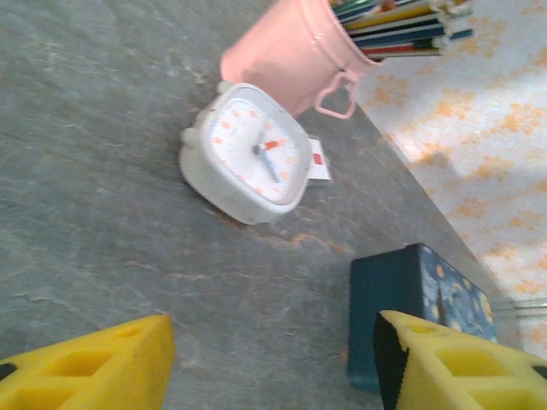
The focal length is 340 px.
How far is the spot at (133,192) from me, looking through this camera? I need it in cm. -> 21.3
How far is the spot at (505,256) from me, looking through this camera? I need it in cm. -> 68.1
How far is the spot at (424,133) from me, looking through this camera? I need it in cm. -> 53.3
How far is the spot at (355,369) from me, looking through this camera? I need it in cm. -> 29.3
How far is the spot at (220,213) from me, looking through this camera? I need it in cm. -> 25.4
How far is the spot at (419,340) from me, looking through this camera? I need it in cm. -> 7.2
